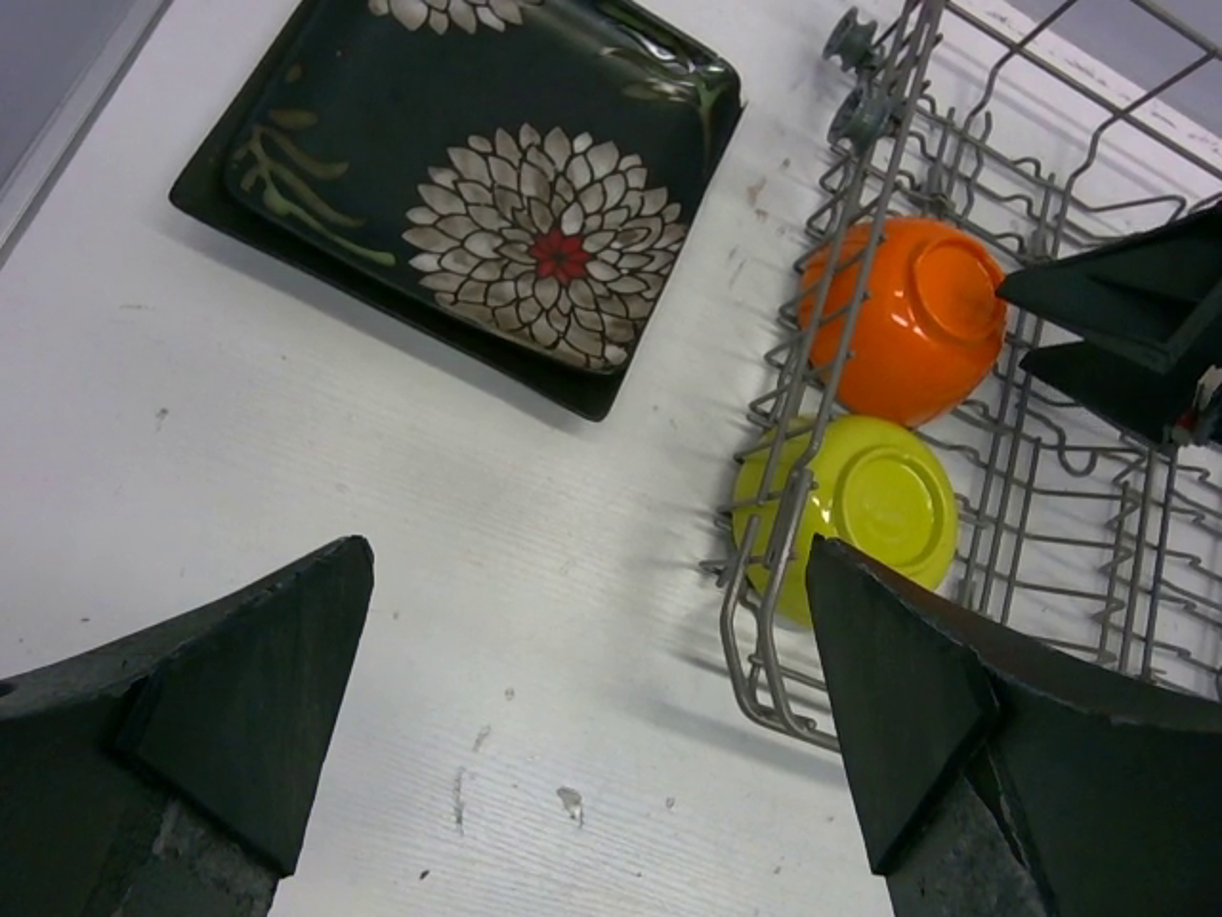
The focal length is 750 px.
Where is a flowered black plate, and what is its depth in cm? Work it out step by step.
Pixel: (489, 167)
Edges: (277, 40), (680, 246)
Size in the image = √((680 - 277)² + (246 - 40)²) = 453 px
Physical size ≈ 20.0 cm
Depth = focal length · physical size / size in the image = 750 · 20.0 / 453 = 33.1 cm
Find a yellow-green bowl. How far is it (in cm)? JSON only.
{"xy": [881, 497], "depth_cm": 33.7}
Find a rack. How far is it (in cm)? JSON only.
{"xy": [1089, 530], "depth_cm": 44.3}
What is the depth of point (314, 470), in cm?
32.8
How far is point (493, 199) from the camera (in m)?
0.352
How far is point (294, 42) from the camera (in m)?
0.323
